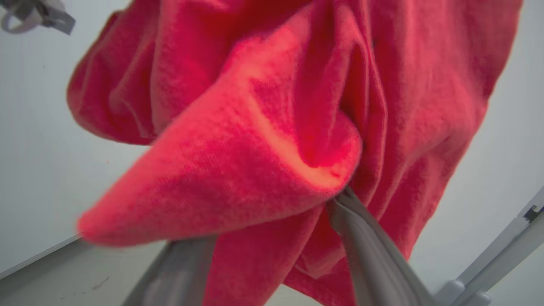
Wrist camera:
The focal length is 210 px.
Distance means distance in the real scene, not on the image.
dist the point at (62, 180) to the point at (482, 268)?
104.1cm
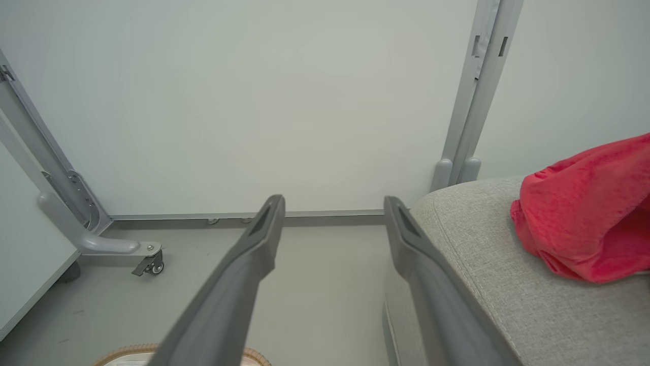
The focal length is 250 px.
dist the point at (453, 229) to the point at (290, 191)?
45.5cm
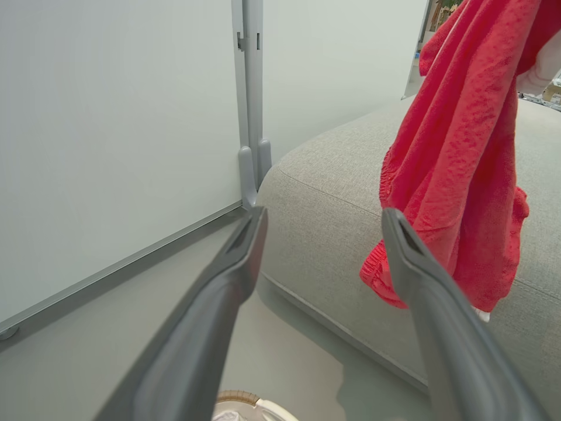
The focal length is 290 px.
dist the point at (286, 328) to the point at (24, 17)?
64.6cm
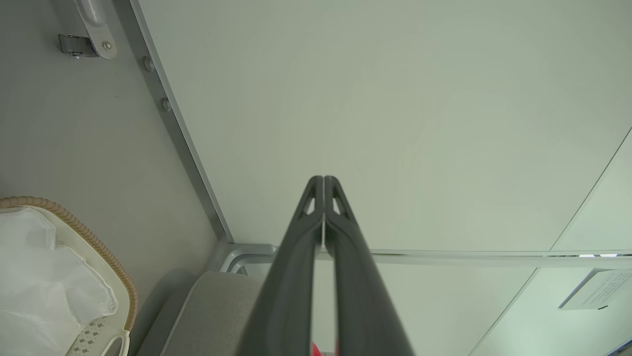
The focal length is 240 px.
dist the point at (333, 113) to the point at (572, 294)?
113.4cm
